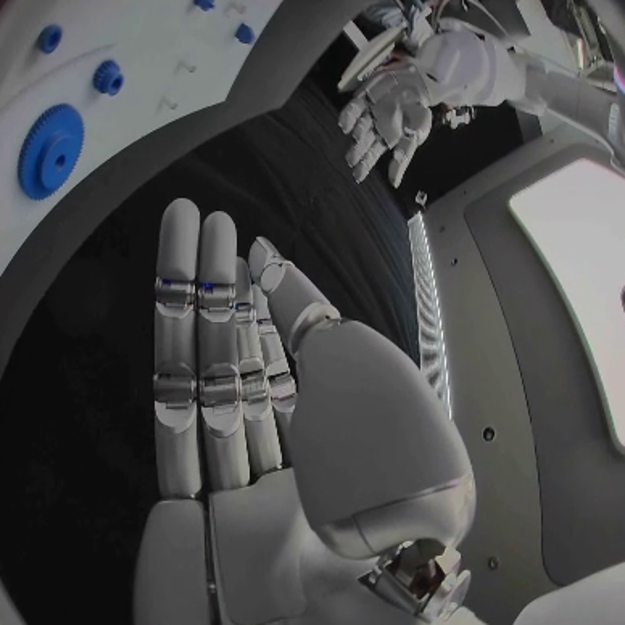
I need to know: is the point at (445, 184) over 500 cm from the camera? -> no
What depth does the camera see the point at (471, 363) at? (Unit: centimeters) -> 128.4 cm
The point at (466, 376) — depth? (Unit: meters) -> 1.270 m
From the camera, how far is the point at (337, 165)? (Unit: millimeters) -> 1539 mm
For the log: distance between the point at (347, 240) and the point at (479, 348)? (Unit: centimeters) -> 114.0 cm
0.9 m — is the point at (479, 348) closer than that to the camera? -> no
